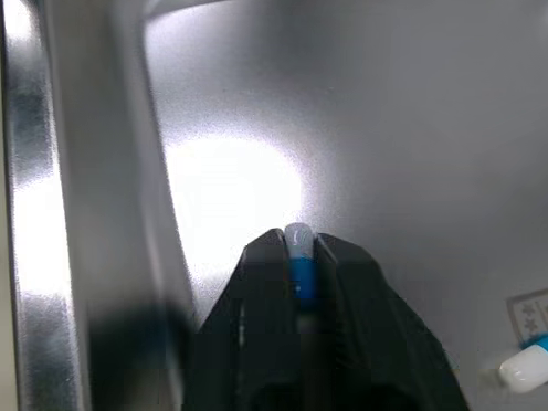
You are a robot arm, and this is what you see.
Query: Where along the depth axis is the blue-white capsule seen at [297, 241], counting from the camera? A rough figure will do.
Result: 10 centimeters.
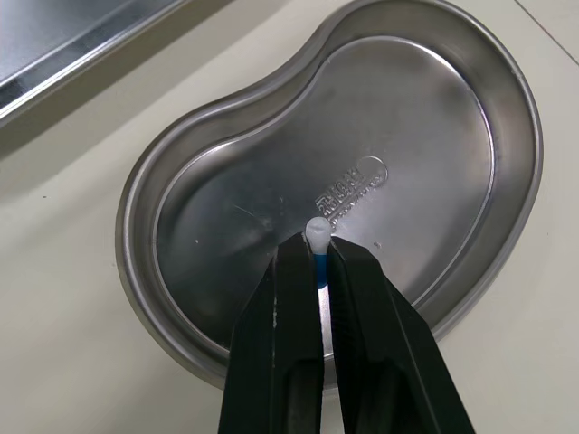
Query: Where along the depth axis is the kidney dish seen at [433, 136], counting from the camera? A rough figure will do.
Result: 16 centimeters.
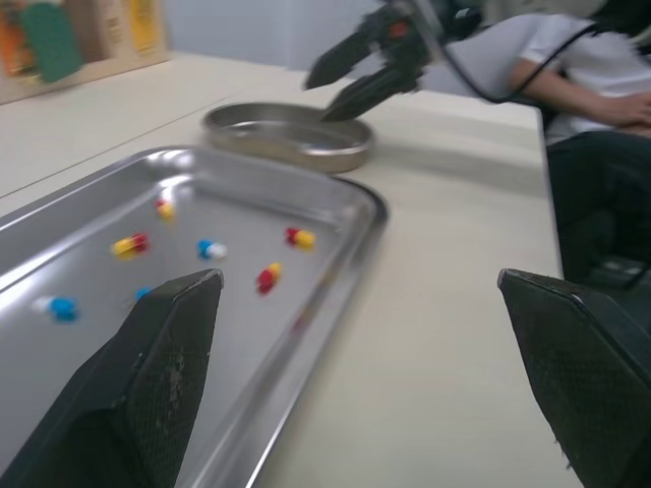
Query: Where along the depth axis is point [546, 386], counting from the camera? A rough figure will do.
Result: 8 centimeters.
